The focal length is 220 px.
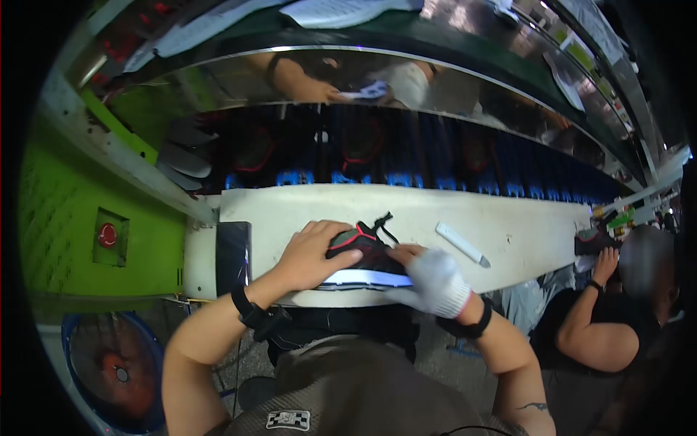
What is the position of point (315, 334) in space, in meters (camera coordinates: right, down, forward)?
(-0.107, 0.285, 0.471)

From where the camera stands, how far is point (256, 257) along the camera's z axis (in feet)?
1.319

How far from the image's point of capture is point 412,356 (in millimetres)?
509

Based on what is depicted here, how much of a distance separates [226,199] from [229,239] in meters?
0.272

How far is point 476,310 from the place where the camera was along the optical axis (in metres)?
0.307

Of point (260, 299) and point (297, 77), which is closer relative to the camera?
point (260, 299)

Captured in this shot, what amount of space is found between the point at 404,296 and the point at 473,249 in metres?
0.242

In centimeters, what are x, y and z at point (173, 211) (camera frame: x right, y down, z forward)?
(-44.3, -0.7, 39.2)

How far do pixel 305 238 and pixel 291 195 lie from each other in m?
0.144

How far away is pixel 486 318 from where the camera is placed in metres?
0.295

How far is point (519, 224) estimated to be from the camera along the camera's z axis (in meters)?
0.538

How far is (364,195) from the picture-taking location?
47.3 cm

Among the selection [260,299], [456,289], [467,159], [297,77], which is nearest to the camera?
[260,299]

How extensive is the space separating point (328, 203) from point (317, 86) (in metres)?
0.259

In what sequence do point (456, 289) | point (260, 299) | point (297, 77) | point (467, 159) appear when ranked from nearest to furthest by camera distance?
point (260, 299)
point (456, 289)
point (297, 77)
point (467, 159)

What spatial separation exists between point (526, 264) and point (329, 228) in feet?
1.831

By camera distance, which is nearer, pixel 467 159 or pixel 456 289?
pixel 456 289

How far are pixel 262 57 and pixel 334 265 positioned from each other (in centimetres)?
48.8

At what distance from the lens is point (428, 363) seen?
3.687 feet

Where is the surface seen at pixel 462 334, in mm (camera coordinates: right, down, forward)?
(176, 204, 313)

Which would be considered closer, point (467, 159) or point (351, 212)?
point (351, 212)

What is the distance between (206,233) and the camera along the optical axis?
0.398 m

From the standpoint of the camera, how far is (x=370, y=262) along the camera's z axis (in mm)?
351
